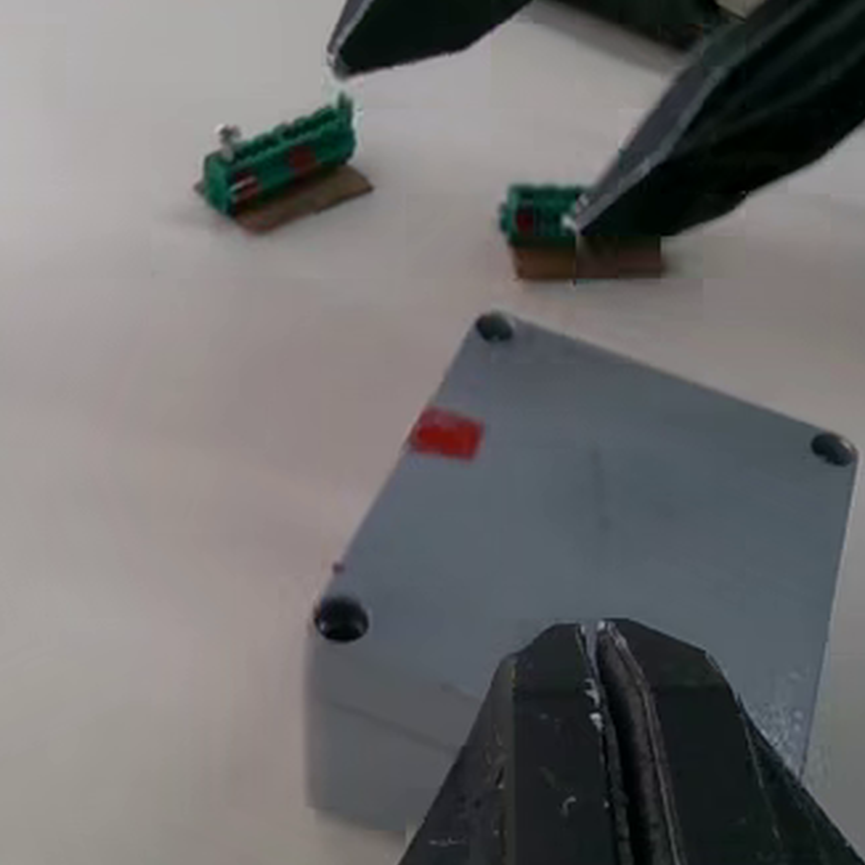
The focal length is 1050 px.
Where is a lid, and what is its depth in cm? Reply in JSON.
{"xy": [630, 508], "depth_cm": 15.5}
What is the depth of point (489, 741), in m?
0.07
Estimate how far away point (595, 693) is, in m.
0.08
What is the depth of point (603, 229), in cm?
15.3
